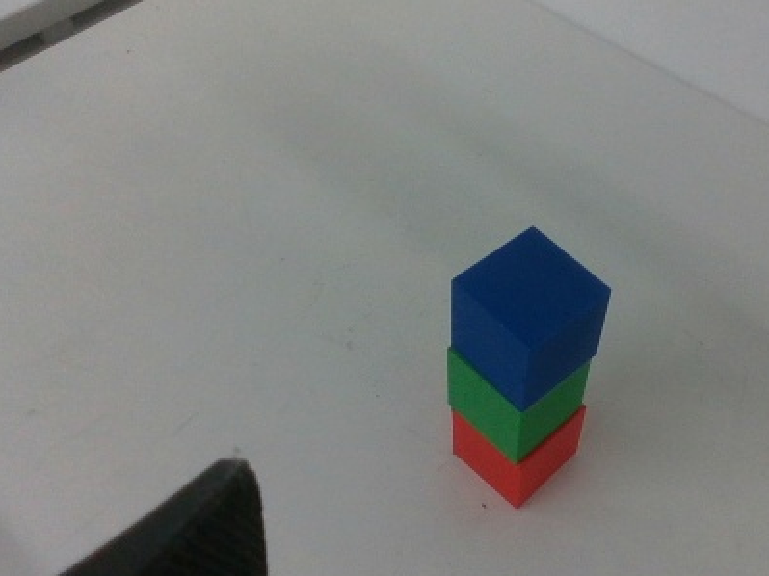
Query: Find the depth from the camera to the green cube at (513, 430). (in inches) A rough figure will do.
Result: 16in or so.
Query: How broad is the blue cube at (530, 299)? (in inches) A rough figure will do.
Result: It's about 3in across.
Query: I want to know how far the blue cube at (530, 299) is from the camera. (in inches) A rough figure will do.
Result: Estimated at 15in.
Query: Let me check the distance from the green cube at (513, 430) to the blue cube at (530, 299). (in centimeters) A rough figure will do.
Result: About 8cm, straight-line.
